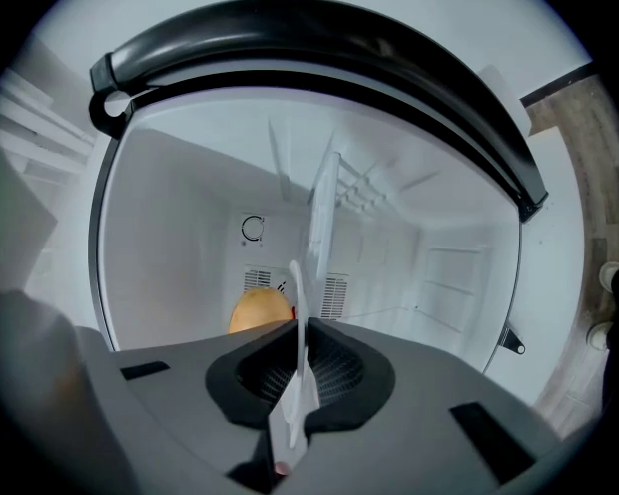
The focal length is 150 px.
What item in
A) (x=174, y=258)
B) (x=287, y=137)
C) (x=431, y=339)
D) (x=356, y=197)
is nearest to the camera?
(x=287, y=137)

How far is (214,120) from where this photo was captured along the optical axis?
0.222 feet

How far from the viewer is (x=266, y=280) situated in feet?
0.86

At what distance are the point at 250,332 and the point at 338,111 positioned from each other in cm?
13.4

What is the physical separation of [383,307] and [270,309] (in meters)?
0.27

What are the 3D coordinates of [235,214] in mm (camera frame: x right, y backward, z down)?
(-130, -245, -58)

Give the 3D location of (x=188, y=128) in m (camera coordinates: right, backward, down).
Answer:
(-0.083, -0.069, -0.082)

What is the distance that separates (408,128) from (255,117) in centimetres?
9.1

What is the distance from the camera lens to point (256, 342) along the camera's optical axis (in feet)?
0.23

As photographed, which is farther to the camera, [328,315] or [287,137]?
[328,315]

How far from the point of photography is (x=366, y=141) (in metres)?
0.08

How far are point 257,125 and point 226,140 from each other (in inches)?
1.23

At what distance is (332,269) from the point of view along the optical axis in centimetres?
27.5

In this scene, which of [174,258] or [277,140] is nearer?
[277,140]

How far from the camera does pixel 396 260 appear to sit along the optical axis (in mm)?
290

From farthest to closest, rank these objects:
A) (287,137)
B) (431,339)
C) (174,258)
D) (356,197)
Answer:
(431,339), (356,197), (174,258), (287,137)

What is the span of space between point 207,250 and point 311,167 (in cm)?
18.4

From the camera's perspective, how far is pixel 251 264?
0.26 meters

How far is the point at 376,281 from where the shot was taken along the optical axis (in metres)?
0.29

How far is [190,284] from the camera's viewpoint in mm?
160

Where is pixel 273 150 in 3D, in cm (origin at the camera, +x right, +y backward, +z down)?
(-2.8, -10.3, -7.5)

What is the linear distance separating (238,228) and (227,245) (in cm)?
3.6

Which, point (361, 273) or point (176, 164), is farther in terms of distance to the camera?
point (361, 273)
